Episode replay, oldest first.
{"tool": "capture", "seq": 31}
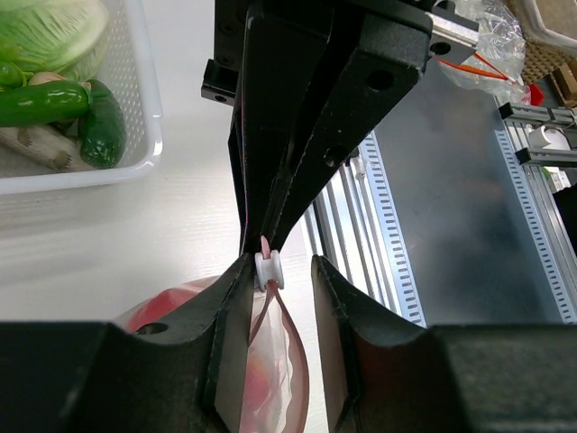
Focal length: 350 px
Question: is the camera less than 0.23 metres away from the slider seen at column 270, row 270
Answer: Yes

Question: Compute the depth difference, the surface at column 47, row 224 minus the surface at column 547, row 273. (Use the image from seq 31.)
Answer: Roughly -0.311 metres.

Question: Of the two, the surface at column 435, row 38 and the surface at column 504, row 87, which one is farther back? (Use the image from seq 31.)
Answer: The surface at column 504, row 87 is farther.

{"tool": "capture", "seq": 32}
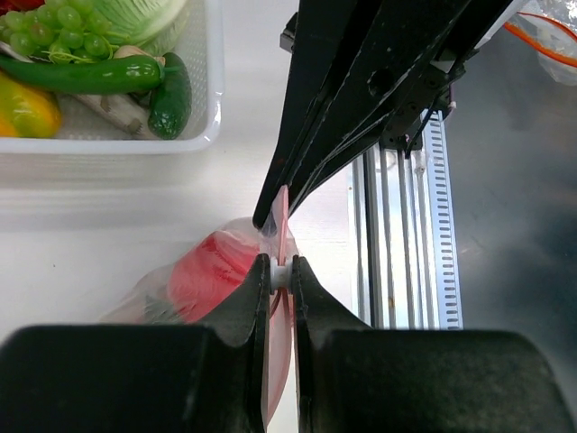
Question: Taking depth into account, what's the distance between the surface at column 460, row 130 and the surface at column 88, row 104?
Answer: About 0.529 metres apart.

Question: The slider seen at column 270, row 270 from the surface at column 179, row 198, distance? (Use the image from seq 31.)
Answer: approx 0.321 metres

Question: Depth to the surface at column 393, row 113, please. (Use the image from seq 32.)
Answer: Somewhere near 0.160 metres.

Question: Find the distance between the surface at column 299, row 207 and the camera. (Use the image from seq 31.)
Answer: It's 0.140 metres away.

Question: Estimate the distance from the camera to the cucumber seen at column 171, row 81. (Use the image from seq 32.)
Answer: Roughly 0.360 metres from the viewpoint.

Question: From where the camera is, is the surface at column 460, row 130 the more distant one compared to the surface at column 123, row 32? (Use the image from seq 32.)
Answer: Yes

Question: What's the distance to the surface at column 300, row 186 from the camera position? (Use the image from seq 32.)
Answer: 0.144 metres or so.

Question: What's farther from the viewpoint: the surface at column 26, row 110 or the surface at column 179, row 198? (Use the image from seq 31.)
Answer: I think the surface at column 179, row 198.

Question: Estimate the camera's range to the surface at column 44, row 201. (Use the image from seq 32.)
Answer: Somewhere near 0.389 metres.

